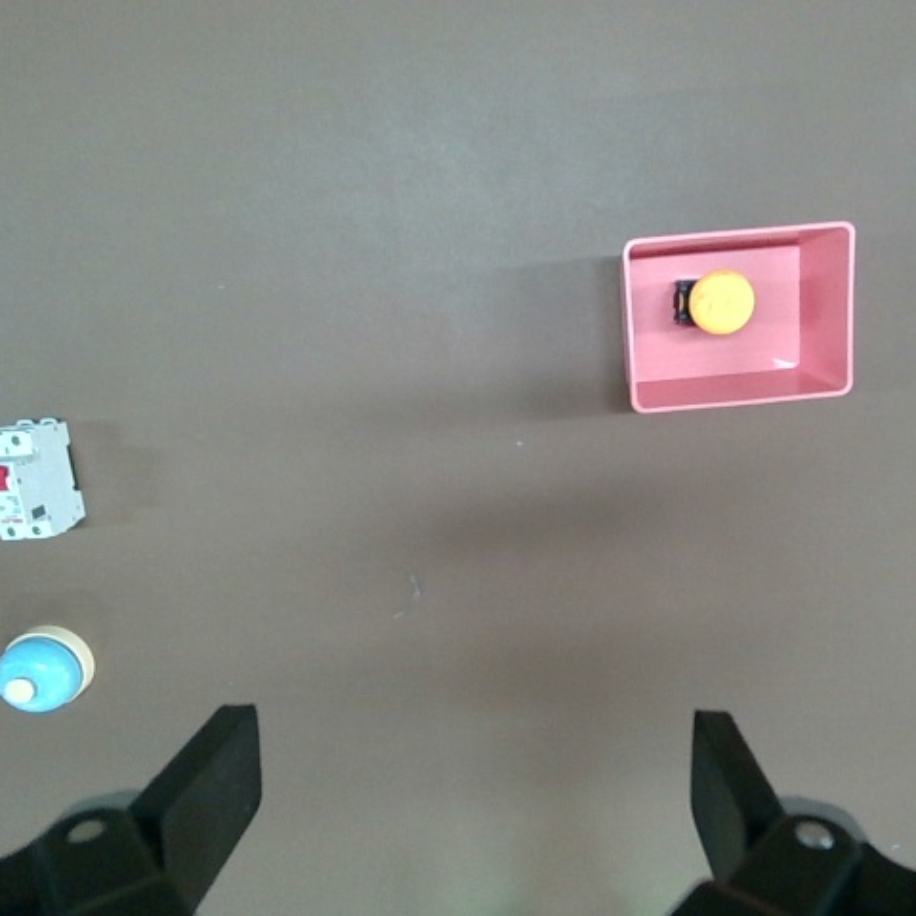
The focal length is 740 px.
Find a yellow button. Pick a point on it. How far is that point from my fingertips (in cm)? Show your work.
Where the fingertips would meet: pixel (482, 729), depth ≈ 16.4 cm
Yellow button: pixel (720, 300), depth ≈ 44.6 cm
Ahead = object depth - fingertip depth = 44.6 - 16.4 = 28.2 cm
Right of the fingertips ≈ 12.5 cm
Down from the fingertips ≈ -15.7 cm
Total distance = sqrt(ahead^2 + right^2 + down^2) = sqrt(28.2^2 + 12.5^2 + (-15.7)^2) = 34.6 cm
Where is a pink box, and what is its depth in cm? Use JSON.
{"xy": [791, 353], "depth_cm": 53.8}
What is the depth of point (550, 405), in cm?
54.4
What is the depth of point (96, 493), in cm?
54.7
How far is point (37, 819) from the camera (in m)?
0.615
